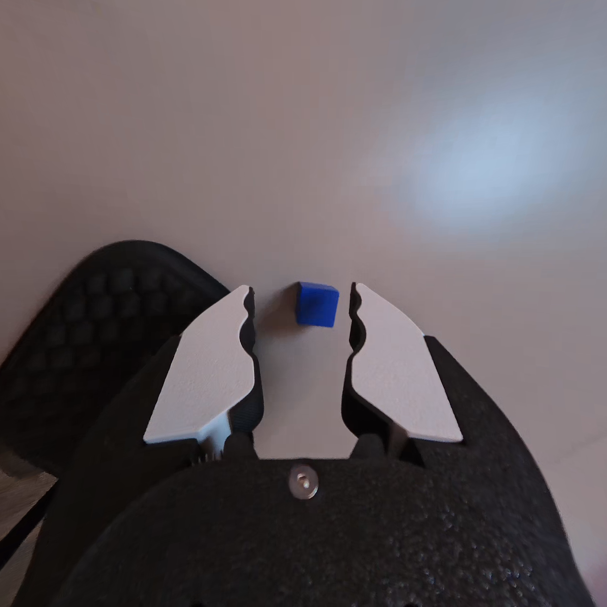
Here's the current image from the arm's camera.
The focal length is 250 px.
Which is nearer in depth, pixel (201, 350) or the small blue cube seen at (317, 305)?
It's pixel (201, 350).
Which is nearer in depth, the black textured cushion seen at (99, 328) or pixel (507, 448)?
It's pixel (507, 448).
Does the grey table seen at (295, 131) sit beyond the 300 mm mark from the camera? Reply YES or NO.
NO.
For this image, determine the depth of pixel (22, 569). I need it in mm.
The depth is 856 mm.
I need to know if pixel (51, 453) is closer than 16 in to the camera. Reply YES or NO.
YES.
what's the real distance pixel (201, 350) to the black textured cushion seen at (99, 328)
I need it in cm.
approx 12.1 cm
